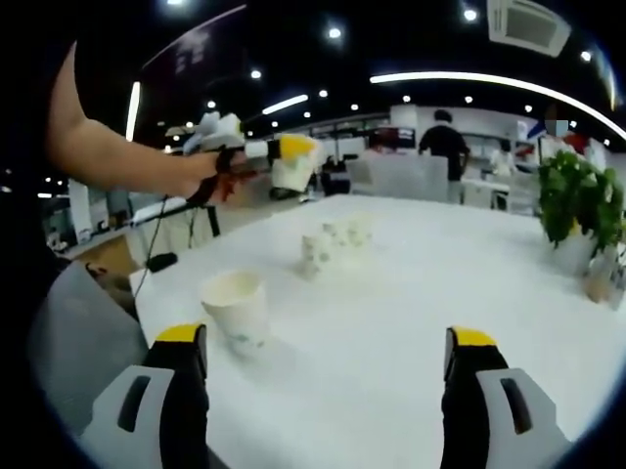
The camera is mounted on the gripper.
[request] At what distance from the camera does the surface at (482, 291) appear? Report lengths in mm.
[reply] Around 274 millimetres
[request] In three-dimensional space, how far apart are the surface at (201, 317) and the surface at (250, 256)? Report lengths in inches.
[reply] Around 9.2 inches
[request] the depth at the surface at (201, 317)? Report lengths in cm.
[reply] Around 27.4 centimetres
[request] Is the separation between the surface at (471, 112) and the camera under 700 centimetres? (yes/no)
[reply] Yes
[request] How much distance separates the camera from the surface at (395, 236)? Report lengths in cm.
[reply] Around 55.4 centimetres
